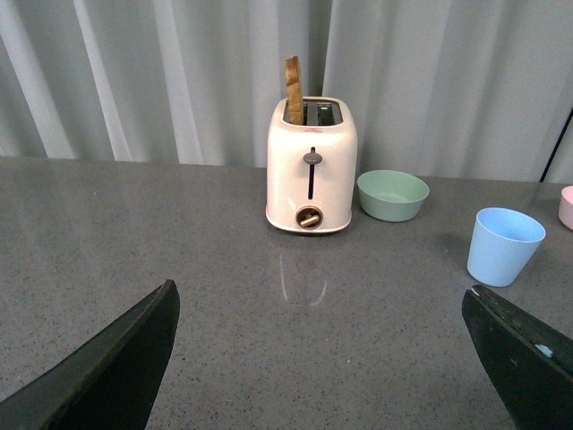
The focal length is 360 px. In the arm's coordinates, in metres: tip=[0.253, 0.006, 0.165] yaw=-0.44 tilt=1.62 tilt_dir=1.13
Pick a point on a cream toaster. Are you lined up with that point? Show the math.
Cream toaster: pixel (311, 157)
Going straight down, the gripper lands: below the picture
Gap right in the picture ≈ 0.027 m
Gap up in the picture ≈ 0.367 m
Picture right, in the arm's axes = (cos(yaw), sin(yaw)) = (cos(-0.44), sin(-0.44)) = (0.905, -0.426)
Picture up, in the arm's axes = (-sin(yaw), cos(yaw)) = (0.426, 0.905)
Move = gap right * picture right + gap up * picture up = 0.027 * (0.905, -0.426) + 0.367 * (0.426, 0.905) = (0.181, 0.321) m
Target = tip + move = (0.253, 0.006) + (0.181, 0.321) = (0.434, 0.327) m
Length of the move = sqrt(0.181^2 + 0.321^2) = 0.369 m
Lined up (within 0.02 m)? 0.369 >= 0.02, so no
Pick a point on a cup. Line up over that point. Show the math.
Cup: pixel (488, 260)
Going straight down, the gripper lands: below the picture
Gap right in the picture ≈ 0.256 m
Gap up in the picture ≈ 0.297 m
Picture right, in the arm's axes = (cos(yaw), sin(yaw)) = (cos(-0.44), sin(-0.44)) = (0.905, -0.426)
Picture up, in the arm's axes = (-sin(yaw), cos(yaw)) = (0.426, 0.905)
Move = gap right * picture right + gap up * picture up = 0.256 * (0.905, -0.426) + 0.297 * (0.426, 0.905) = (0.358, 0.160) m
Target = tip + move = (0.253, 0.006) + (0.358, 0.160) = (0.611, 0.166) m
Length of the move = sqrt(0.358^2 + 0.160^2) = 0.392 m
Lined up to begin with (within 0.02 m)? 0.392 >= 0.02, so no
